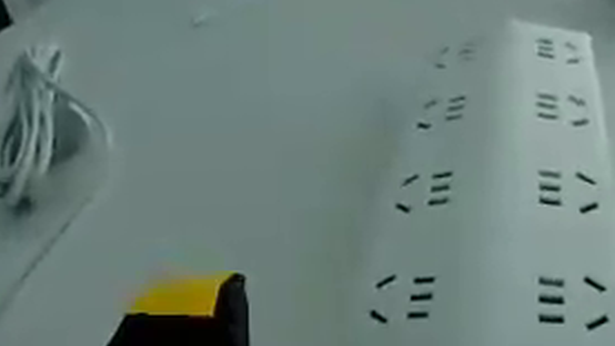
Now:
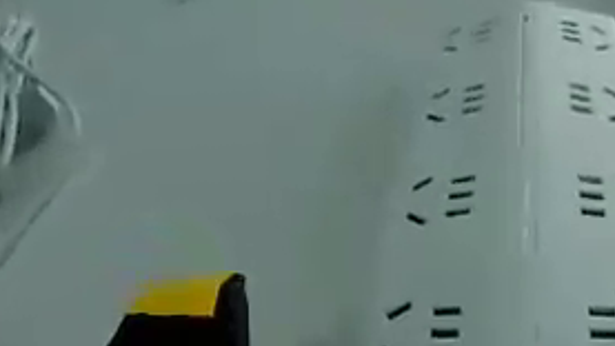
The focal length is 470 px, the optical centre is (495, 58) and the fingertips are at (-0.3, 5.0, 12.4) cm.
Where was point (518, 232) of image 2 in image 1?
[485, 217]
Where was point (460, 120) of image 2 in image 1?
[444, 126]
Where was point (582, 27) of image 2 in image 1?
[556, 44]
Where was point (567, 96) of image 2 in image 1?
[535, 104]
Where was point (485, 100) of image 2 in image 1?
[465, 109]
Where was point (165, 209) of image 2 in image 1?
[186, 213]
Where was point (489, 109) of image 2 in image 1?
[468, 116]
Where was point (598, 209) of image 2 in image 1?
[554, 199]
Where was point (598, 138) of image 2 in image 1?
[560, 140]
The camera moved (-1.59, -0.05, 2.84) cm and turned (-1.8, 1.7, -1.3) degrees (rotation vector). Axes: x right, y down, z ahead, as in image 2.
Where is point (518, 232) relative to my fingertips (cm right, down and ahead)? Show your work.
Match in image 1: (485, 217)
Lens distortion: small
Without the rotation = (485, 217) rotated by (1.8, -1.7, 1.3) degrees = (468, 200)
Shift in x = 468 - 518 = -50 px
Pixels from centre = 468 - 495 = -27 px
Depth = (focal length × move right - pixels from centre × move ahead) / shift = (470 × (-1.59) - (-27) × 2.84) / (-50) = (-747.3 - (-76.68)) / (-50) = -670.62 / (-50) = 13.4 cm
Right of the camera ≈ 0.7 cm
Down from the camera ≈ 5.2 cm
From the fingertips = (right, down, depth) - fingertips = (0.7, 5.2, 13.4) - (-0.3, 5.0, 12.4) = (1.0, 0.2, 1.0) cm
Would closing now pinch that exact spot? maybe
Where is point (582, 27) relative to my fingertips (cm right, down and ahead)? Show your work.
Match in image 1: (556, 44)
Lens distortion: small
Without the rotation = (556, 44) rotated by (1.8, -1.7, 1.3) degrees = (542, 31)
Shift in x = 542 - 582 = -40 px
Pixels from centre = 542 - 495 = 47 px
Depth = (focal length × move right - pixels from centre × move ahead) / shift = (470 × (-1.59) - 47 × 2.84) / (-40) = (-747.3 - 133.48) / (-40) = -880.78 / (-40) = 22.0 cm
Right of the camera = (x - centre x) × depth / focal length = (582 - 495) × 22.0 / 470 = 4.1 cm
Down from the camera = (y - centre y) × depth / focal length = (27 - 58) × 22.0 / 470 = -1.5 cm
From the fingertips = (right, down, depth) - fingertips = (4.1, -1.5, 22.0) - (-0.3, 5.0, 12.4) = (4.4, -6.5, 9.6) cm
Would closing now pinch that exact spot? no
